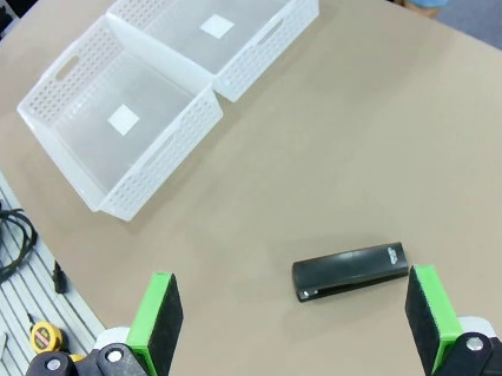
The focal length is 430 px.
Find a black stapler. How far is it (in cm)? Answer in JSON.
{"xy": [352, 271], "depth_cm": 40.1}
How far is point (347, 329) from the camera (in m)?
0.415
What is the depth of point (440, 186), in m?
0.460
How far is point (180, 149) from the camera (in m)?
0.534
